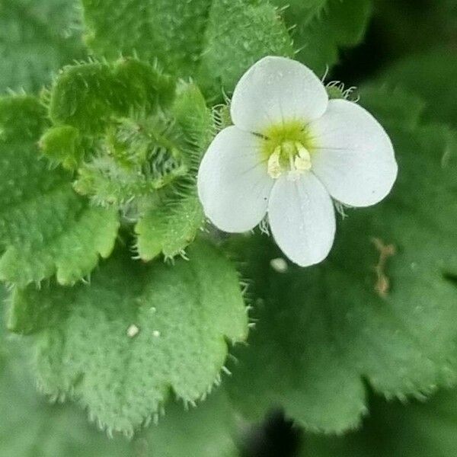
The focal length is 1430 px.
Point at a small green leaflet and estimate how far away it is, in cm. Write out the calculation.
Position in the image: (136, 333)
Edge pixels: (38, 358), (244, 308)
Size in pixels = √((244 - 38)² + (358 - 308)²) = 212 px
Real size ≈ 1.0 cm
Depth = focal length × real size / size in pixels = 1430 × 1.0 / 212 = 6.7 cm
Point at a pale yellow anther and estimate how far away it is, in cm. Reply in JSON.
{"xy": [275, 164], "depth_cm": 6.4}
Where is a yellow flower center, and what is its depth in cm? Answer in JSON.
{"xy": [287, 149], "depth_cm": 6.5}
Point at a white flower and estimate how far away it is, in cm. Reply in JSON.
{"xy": [292, 159], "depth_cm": 6.5}
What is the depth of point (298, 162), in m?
0.064
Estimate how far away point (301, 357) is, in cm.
7.6
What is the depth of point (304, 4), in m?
0.069
